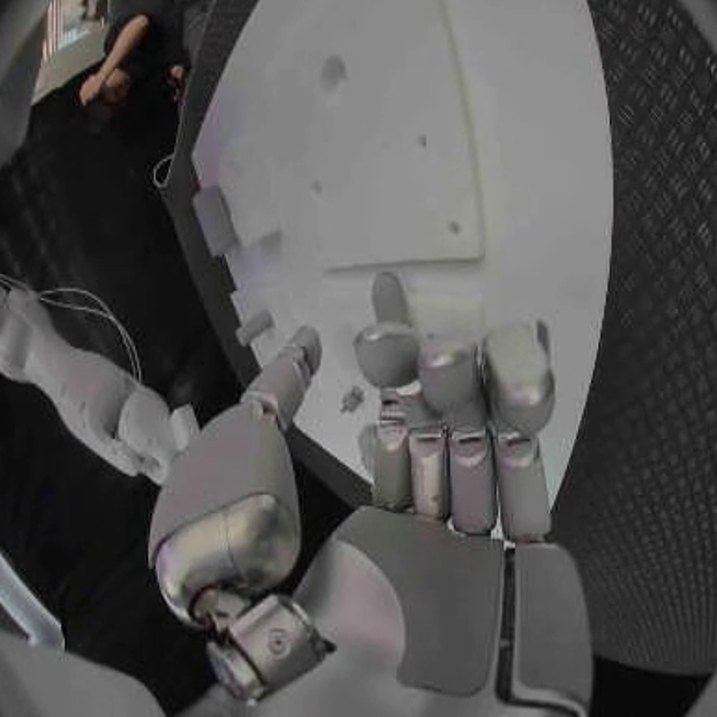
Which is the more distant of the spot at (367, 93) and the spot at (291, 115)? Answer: spot at (291, 115)
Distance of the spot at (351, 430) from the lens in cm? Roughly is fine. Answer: 27
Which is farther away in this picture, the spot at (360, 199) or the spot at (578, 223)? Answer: spot at (360, 199)
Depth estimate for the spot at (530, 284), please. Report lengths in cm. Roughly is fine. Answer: 8
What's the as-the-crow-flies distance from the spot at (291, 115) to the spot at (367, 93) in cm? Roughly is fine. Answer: 6
